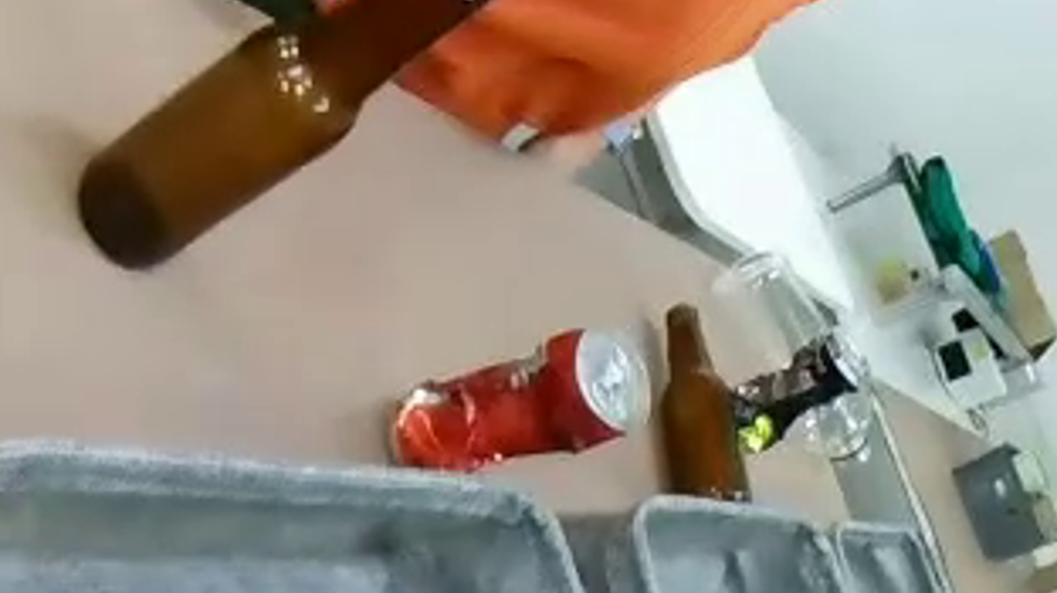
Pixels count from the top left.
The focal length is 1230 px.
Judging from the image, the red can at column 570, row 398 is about 12.9 centimetres long.
